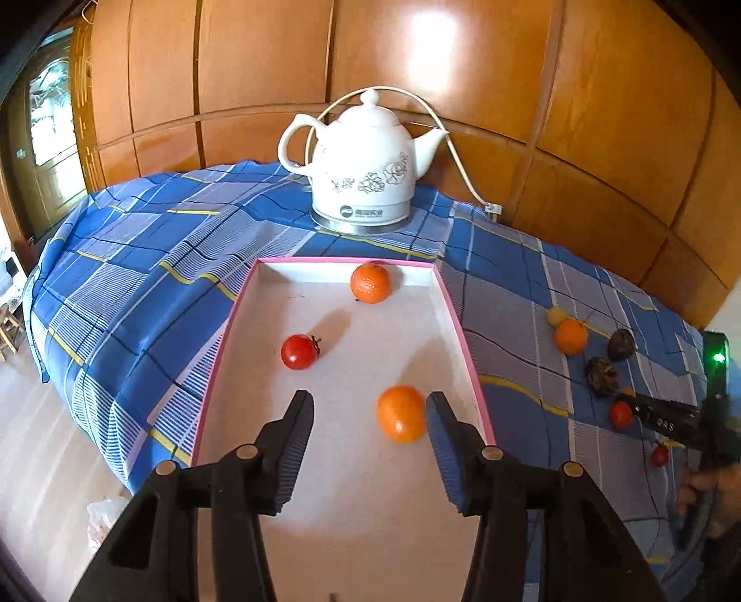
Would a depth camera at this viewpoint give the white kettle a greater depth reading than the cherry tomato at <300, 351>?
Yes.
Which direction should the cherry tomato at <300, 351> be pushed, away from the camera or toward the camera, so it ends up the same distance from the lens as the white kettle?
Away from the camera.
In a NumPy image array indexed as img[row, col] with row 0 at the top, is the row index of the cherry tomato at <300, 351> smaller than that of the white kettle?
No.
